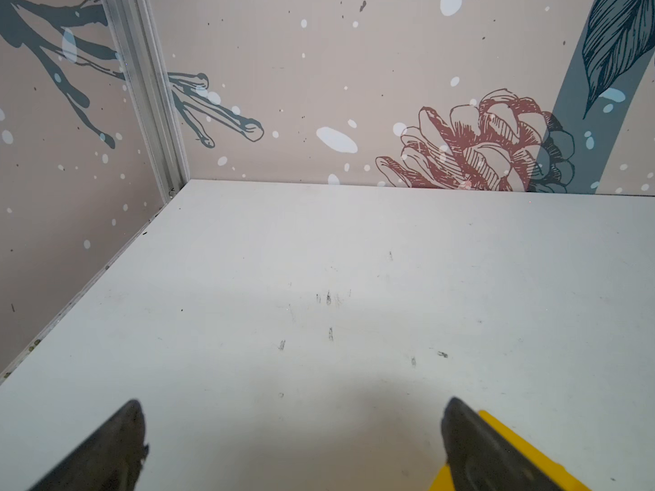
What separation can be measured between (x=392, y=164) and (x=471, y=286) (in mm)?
236

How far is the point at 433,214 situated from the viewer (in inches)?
15.56

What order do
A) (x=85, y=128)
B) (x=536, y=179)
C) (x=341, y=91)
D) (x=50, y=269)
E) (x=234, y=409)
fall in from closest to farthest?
1. (x=234, y=409)
2. (x=50, y=269)
3. (x=85, y=128)
4. (x=341, y=91)
5. (x=536, y=179)

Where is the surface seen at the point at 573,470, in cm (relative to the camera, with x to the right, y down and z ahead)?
(13.5, 11.7, 19.1)

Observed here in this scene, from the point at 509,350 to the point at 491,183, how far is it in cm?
30.6

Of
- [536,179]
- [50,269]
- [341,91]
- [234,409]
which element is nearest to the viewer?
[234,409]

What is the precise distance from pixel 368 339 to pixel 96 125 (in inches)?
15.47

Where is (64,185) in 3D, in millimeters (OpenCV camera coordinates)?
(-296, -63, 307)

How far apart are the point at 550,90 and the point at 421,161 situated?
167 millimetres

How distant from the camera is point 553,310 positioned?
28.3 centimetres

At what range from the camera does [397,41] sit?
396 mm

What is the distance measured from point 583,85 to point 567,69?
0.096 ft

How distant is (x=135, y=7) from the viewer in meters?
0.358

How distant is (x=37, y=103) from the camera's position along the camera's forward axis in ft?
0.888

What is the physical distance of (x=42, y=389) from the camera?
7.88 inches

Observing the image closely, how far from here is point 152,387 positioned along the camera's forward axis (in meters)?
0.208

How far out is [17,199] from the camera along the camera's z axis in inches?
10.20

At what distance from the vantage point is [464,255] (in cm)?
33.6

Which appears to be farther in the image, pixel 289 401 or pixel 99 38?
pixel 99 38

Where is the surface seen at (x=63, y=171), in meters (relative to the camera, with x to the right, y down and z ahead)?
(-0.295, -0.077, 0.304)

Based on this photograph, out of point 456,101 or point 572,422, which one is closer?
point 572,422

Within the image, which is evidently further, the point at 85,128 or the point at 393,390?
the point at 85,128

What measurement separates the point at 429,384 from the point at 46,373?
285 millimetres
